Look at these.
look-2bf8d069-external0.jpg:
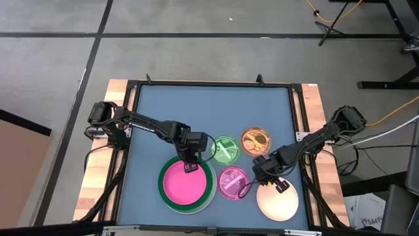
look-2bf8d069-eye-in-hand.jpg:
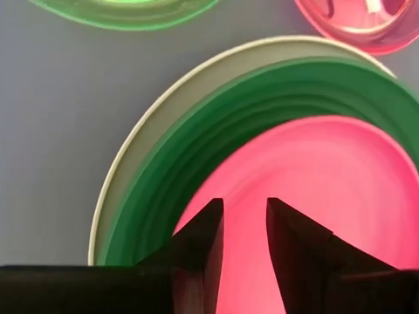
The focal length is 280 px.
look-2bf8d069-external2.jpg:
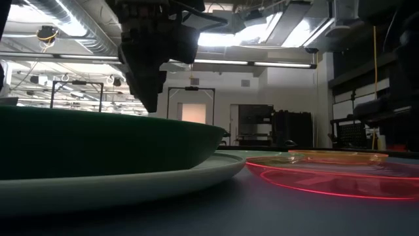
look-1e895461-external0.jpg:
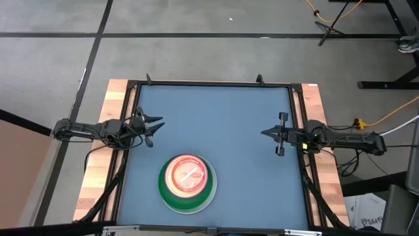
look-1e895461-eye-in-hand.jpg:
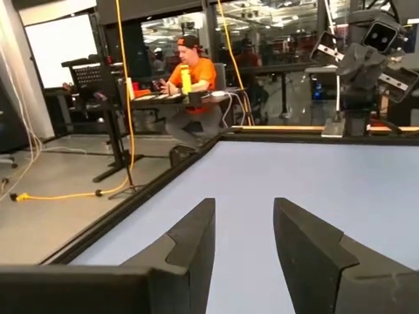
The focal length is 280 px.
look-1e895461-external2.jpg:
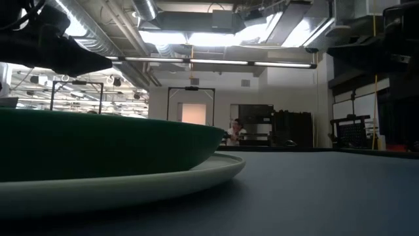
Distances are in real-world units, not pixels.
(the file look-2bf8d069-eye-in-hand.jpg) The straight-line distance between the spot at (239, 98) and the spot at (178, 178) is 0.051 metres.
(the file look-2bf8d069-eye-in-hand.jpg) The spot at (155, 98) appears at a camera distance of 0.164 metres.
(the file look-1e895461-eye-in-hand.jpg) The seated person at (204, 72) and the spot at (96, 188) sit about 1.454 metres from each other.
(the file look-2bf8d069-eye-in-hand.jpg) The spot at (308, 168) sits 0.175 metres from the camera.
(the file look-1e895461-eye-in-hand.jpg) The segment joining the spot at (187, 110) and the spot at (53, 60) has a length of 2.177 metres.
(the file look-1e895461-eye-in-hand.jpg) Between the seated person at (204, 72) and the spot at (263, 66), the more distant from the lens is the spot at (263, 66).
